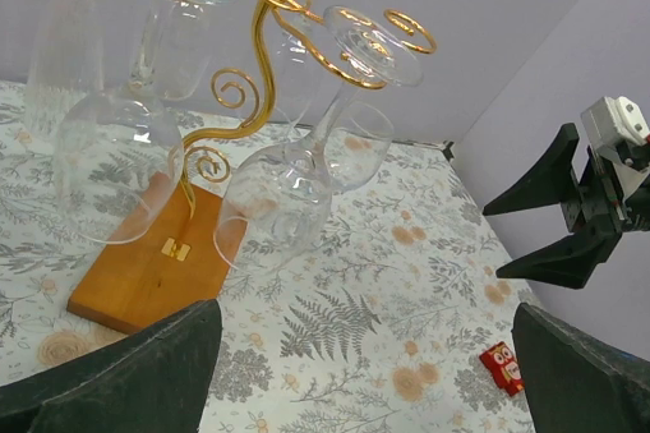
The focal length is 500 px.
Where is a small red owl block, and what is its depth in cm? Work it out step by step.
Pixel: (499, 359)
Edges: (491, 347), (519, 391)
Apparent span = √((519 - 491)² + (391 - 347)²) = 52 px
Physical span ≈ 7.0 cm
Depth = focal length × physical span / apparent span = 500 × 7.0 / 52 = 67.3 cm
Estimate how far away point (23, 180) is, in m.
0.517
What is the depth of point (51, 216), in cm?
50.8
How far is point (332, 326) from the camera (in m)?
0.608
